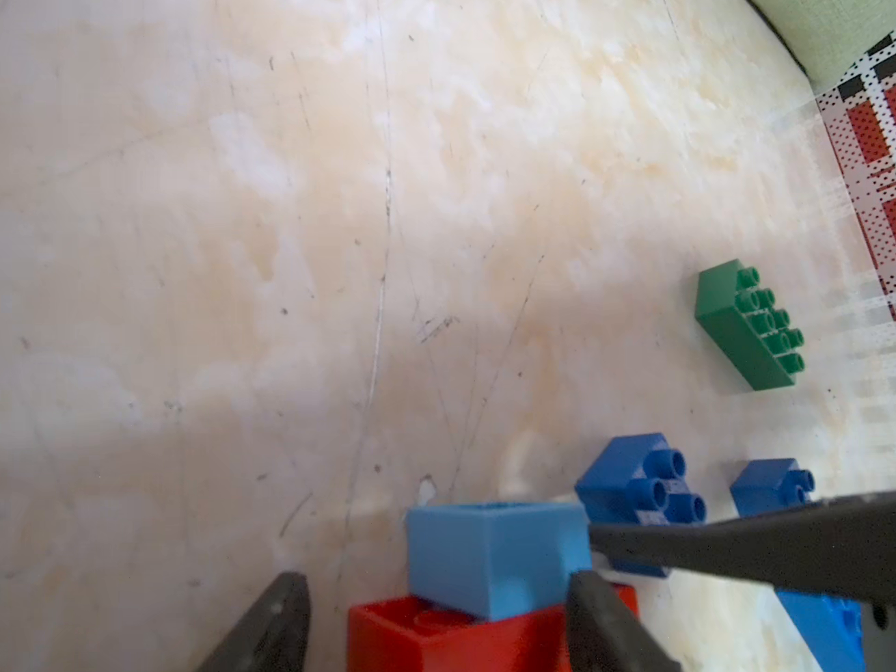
<question>If the wrist camera were aimed at the blue square brick @ (493, 555), which way should it pan to aim at the green brick @ (739, 316), left or right?
a: right b: left</question>
<answer>a</answer>
<question>To slide the green brick @ (739, 316) to the nearest side edge of the photo, which way should it move, right or left?
a: right b: left</question>
<answer>a</answer>
<question>By the rule that equal-sized things look smaller with distance, which of two equal-sized objects at these positions would seem smallest, the blue square brick @ (493, 555) or the green brick @ (739, 316)?
a: the blue square brick b: the green brick</question>
<answer>b</answer>
<question>In a camera coordinate system whose z axis points into the scene, would the green brick @ (739, 316) sit at a higher z than the blue square brick @ (493, 555)?
a: yes b: no</question>
<answer>a</answer>
